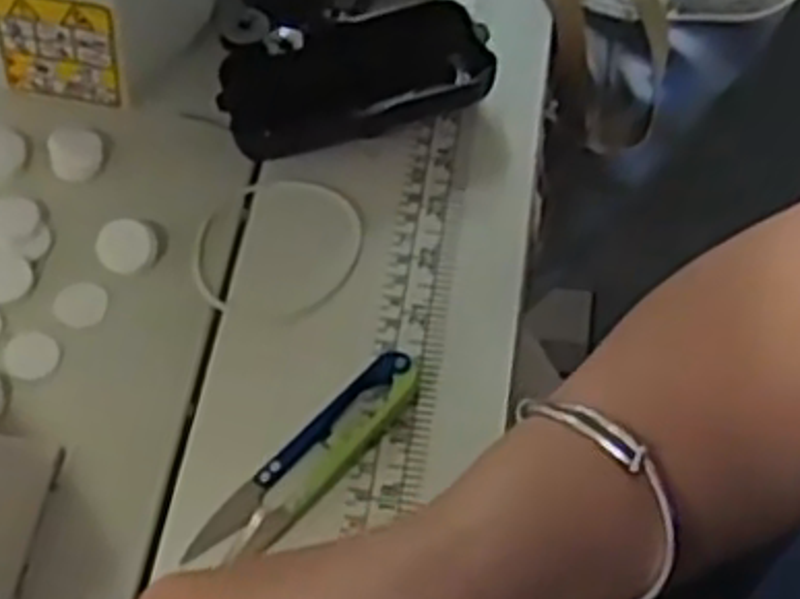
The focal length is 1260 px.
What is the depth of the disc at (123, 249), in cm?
49.0
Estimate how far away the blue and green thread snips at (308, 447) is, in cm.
44.3
